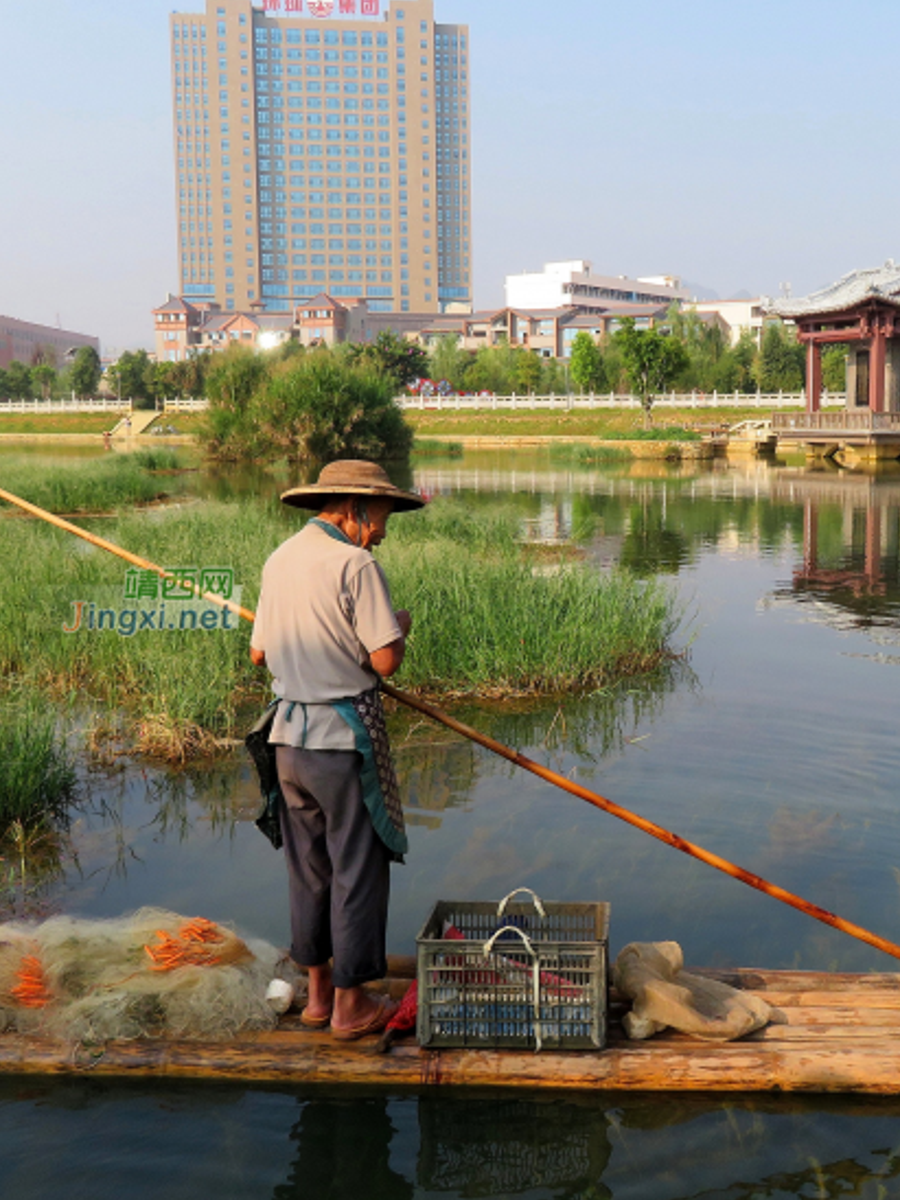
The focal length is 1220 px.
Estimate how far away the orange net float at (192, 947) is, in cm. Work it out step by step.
Opposite edges: (145, 952), (242, 940)
Actual size ≈ 34.4 cm
Size in the image = sqrt((242 - 145)^2 + (952 - 940)^2) = 98 px
Depth = focal length * actual size / size in the image = 1220 * 34.4 / 98 = 428.2 cm
